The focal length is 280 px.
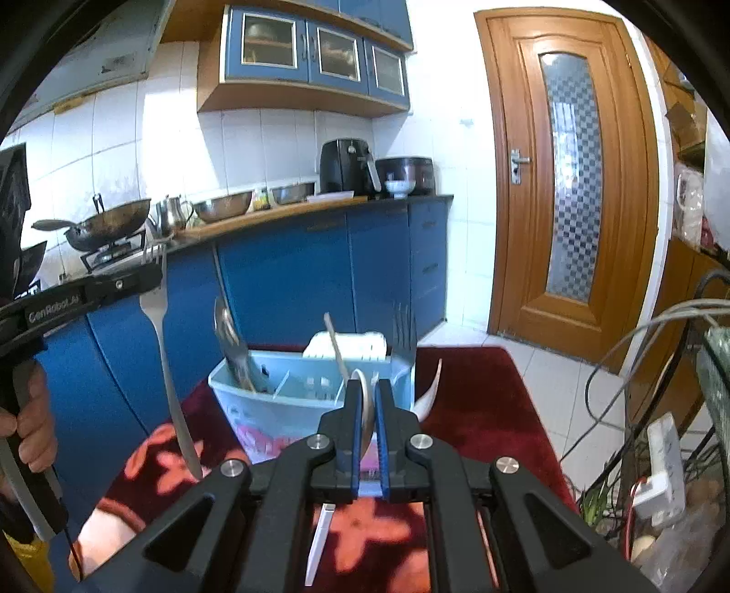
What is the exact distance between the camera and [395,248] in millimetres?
1184

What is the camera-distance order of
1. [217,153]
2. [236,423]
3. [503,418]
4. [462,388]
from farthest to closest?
[217,153] > [462,388] > [503,418] > [236,423]

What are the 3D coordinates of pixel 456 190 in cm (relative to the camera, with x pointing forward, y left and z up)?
(138.2, -49.7, 70.0)

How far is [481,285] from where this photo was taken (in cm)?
151.3

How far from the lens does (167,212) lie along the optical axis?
2.563 feet

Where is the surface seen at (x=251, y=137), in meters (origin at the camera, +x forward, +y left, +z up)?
(1.015, 0.528, 0.825)

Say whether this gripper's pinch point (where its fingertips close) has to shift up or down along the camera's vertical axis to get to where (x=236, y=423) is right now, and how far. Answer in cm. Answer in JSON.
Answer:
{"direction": "down", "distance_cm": 7.2}

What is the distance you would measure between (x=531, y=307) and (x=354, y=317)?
0.976 m

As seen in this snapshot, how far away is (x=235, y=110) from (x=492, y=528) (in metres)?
1.446

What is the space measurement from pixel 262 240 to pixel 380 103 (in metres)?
1.079

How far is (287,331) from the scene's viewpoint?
872 millimetres

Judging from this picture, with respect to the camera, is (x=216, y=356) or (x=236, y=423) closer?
(x=236, y=423)

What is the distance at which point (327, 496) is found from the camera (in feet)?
0.211

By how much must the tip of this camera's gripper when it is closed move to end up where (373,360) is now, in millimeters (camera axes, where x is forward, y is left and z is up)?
(128, -6, -4)

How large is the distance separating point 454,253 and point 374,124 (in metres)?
0.996

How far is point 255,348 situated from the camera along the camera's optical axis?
22.09 inches

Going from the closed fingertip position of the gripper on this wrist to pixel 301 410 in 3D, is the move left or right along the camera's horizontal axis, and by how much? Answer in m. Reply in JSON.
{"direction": "left", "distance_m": 0.053}

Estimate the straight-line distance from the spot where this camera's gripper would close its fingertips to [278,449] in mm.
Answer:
170

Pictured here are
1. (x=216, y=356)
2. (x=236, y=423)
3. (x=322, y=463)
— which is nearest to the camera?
(x=322, y=463)

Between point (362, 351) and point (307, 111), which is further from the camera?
point (307, 111)

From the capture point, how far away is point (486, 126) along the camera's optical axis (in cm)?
109.7

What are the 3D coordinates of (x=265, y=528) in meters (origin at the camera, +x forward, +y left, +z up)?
(0.043, 0.021, -0.044)

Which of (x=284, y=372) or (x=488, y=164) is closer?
(x=284, y=372)

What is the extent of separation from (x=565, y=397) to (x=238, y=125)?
6.366 feet

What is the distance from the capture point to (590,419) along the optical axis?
34.30 inches

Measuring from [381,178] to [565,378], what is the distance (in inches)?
54.69

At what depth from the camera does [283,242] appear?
0.773 metres
